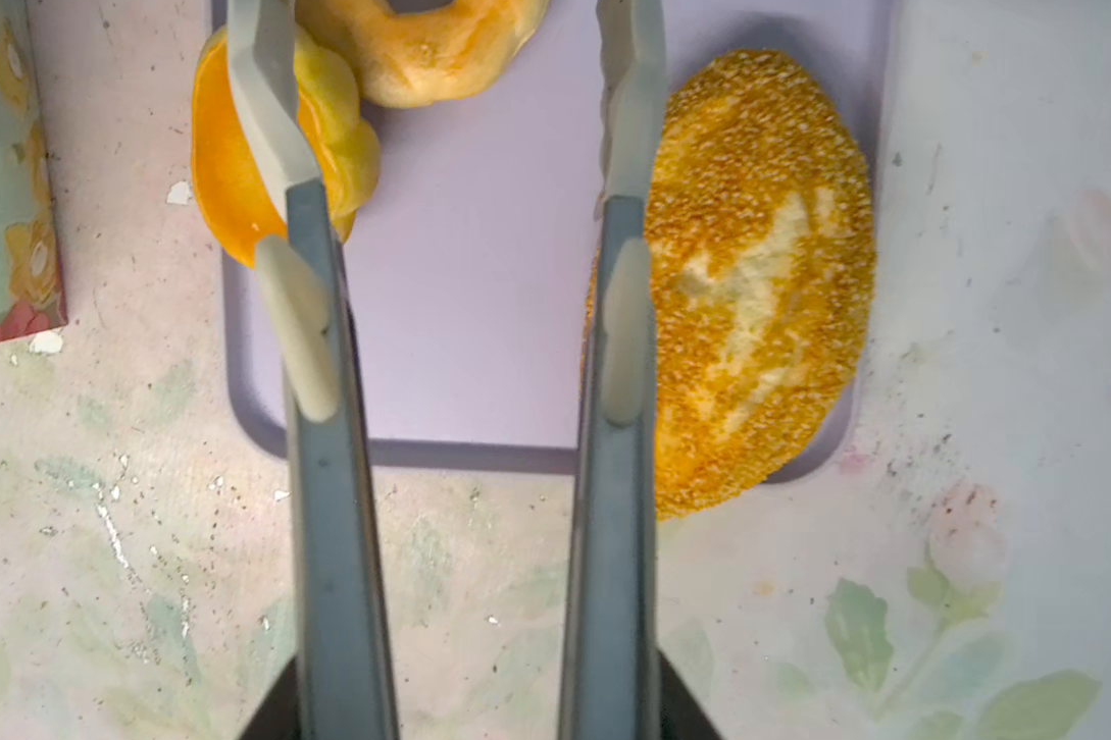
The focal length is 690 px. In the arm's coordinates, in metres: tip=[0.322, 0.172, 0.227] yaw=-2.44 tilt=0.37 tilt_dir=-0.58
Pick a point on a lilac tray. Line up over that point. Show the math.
Lilac tray: at (489, 286)
Going straight down, the gripper lands at: (510, 355)
Gap right in the picture: about -0.010 m
Gap up in the picture: about 0.029 m
Picture right, in the arm's axes = (cos(yaw), sin(yaw)) = (cos(-2.44), sin(-2.44)) = (-0.764, -0.645)
Picture up, in the arm's axes = (-sin(yaw), cos(yaw)) = (0.645, -0.764)
Move = gap right * picture right + gap up * picture up = -0.010 * (-0.764, -0.645) + 0.029 * (0.645, -0.764) = (0.026, -0.016) m
Target = tip + move = (0.322, 0.172) + (0.026, -0.016) = (0.348, 0.156) m
Distance to move = sqrt(0.026^2 + (-0.016)^2) = 0.031 m
Already lined up (within 0.02 m)? 0.031 >= 0.02, so no
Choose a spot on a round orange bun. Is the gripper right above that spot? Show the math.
Round orange bun: at (218, 159)
Going straight down, the gripper lands at: (510, 355)
Gap right in the picture: about -0.107 m
Gap up in the picture: about 0.077 m
Picture right, in the arm's axes = (cos(yaw), sin(yaw)) = (cos(-2.44), sin(-2.44)) = (-0.764, -0.645)
Picture up, in the arm's axes = (-sin(yaw), cos(yaw)) = (0.645, -0.764)
Move = gap right * picture right + gap up * picture up = -0.107 * (-0.764, -0.645) + 0.077 * (0.645, -0.764) = (0.131, 0.010) m
Target = tip + move = (0.322, 0.172) + (0.131, 0.010) = (0.453, 0.182) m
Distance to move = sqrt(0.131^2 + 0.010^2) = 0.131 m
Lined up (within 0.02 m)? 0.131 >= 0.02, so no
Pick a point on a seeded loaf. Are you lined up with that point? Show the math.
Seeded loaf: at (764, 266)
Going straight down, the gripper lands at: (510, 355)
Gap right in the picture: about 0.086 m
Gap up in the picture: about 0.043 m
Picture right, in the arm's axes = (cos(yaw), sin(yaw)) = (cos(-2.44), sin(-2.44)) = (-0.764, -0.645)
Picture up, in the arm's axes = (-sin(yaw), cos(yaw)) = (0.645, -0.764)
Move = gap right * picture right + gap up * picture up = 0.086 * (-0.764, -0.645) + 0.043 * (0.645, -0.764) = (-0.038, -0.088) m
Target = tip + move = (0.322, 0.172) + (-0.038, -0.088) = (0.284, 0.084) m
Distance to move = sqrt((-0.038)^2 + (-0.088)^2) = 0.096 m
Lined up (within 0.02 m)? 0.096 >= 0.02, so no
